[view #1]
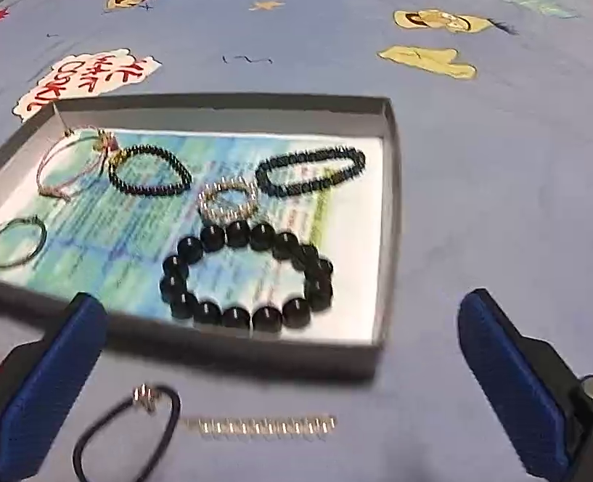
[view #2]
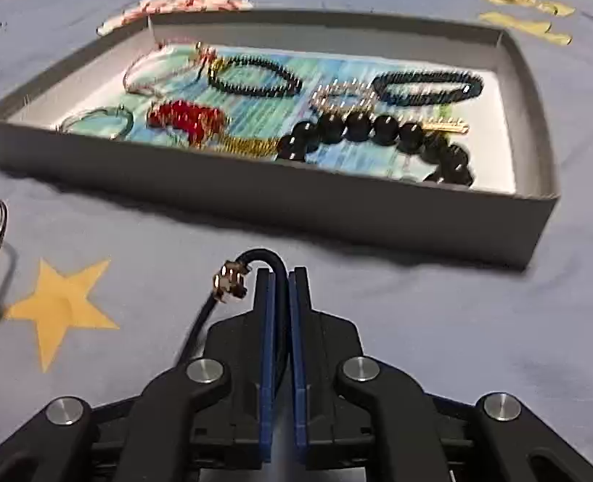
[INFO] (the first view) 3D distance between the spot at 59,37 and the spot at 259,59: 0.338 m
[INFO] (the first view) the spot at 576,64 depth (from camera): 0.407 m
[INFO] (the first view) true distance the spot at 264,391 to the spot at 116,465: 0.077 m
